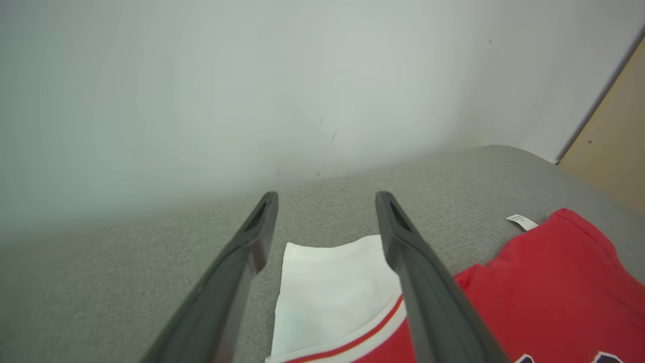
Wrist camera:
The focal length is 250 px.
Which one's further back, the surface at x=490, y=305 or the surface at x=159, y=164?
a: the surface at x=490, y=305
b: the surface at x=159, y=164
b
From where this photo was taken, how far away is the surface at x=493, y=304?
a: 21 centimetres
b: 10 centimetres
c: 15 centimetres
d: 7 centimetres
a
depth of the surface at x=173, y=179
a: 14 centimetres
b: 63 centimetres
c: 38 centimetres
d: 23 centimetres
c
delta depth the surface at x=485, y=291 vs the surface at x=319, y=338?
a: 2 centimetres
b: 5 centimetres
b
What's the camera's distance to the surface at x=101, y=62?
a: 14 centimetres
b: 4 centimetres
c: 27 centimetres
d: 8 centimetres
c
